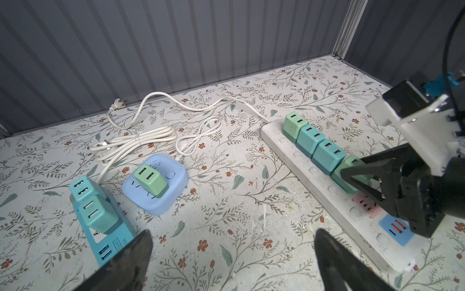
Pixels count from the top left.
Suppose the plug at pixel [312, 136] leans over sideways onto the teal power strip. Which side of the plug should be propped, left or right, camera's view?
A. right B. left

B

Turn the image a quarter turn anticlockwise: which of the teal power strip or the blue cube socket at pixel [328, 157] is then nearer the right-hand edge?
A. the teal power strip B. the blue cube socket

A

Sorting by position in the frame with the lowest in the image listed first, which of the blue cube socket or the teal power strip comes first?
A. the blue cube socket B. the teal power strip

B

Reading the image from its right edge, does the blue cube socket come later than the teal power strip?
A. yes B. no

B

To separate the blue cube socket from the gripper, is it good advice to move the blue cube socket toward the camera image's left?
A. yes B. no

B

